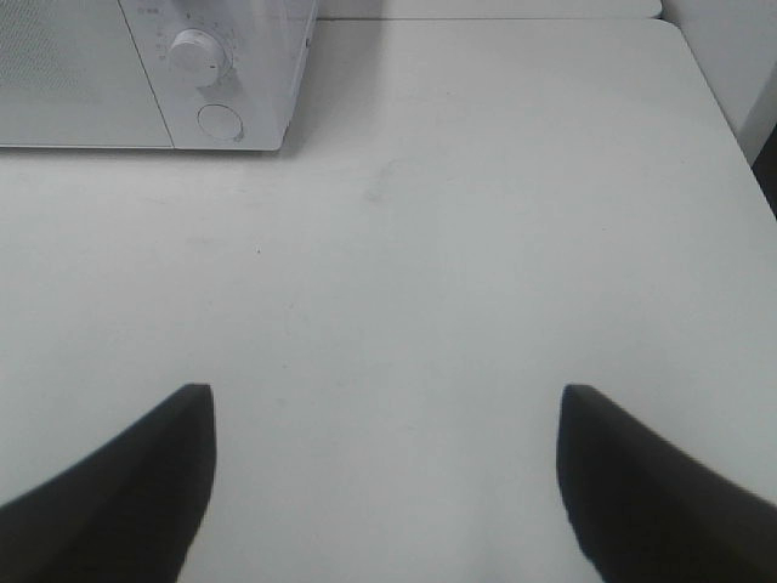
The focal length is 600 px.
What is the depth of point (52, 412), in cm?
38.3
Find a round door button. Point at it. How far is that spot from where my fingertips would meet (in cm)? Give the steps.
Where the fingertips would meet: at (389, 425), depth ≈ 12.0 cm
Round door button: at (220, 122), depth ≈ 49.6 cm
Ahead = object depth - fingertip depth = 49.6 - 12.0 = 37.6 cm
Right of the fingertips ≈ -13.7 cm
Down from the fingertips ≈ -15.0 cm
Total distance = sqrt(ahead^2 + right^2 + down^2) = sqrt(37.6^2 + (-13.7)^2 + (-15.0)^2) = 42.7 cm
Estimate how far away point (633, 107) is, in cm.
56.8
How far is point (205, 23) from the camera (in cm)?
43.0
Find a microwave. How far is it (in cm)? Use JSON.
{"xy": [101, 73], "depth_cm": 46.8}
